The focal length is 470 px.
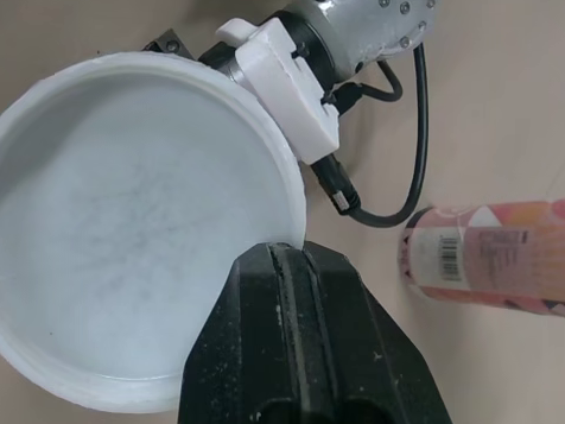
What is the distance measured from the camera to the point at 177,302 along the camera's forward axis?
0.107 meters

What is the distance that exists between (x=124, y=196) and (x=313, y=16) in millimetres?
141

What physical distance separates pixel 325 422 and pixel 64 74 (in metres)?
0.075

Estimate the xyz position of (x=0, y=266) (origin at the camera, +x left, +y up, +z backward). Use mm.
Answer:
(59, -11, -92)

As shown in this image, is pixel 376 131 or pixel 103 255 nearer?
pixel 103 255

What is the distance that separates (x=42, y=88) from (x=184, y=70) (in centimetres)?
2.7

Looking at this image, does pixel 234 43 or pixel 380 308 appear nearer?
pixel 380 308

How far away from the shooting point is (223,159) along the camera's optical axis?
0.102 meters

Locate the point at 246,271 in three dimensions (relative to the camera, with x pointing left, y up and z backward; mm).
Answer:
(6, -10, -76)

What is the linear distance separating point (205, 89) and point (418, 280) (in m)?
0.275

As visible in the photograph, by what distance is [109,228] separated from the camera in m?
0.104

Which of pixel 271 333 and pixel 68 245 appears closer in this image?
pixel 271 333

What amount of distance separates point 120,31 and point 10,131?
17.0 cm

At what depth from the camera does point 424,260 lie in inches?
12.87

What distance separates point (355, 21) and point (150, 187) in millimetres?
150

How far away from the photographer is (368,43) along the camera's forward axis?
22.1 cm

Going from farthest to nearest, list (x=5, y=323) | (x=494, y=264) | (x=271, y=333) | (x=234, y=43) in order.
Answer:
(x=494, y=264) → (x=234, y=43) → (x=5, y=323) → (x=271, y=333)

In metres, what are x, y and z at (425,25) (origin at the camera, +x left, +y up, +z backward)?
(-0.070, 0.092, -0.234)

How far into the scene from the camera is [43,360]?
3.67 inches

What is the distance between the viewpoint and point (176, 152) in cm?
10.2

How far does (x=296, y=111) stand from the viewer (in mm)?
182

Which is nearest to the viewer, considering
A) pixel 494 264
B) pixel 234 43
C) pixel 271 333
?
pixel 271 333

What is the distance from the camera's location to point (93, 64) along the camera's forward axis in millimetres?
85
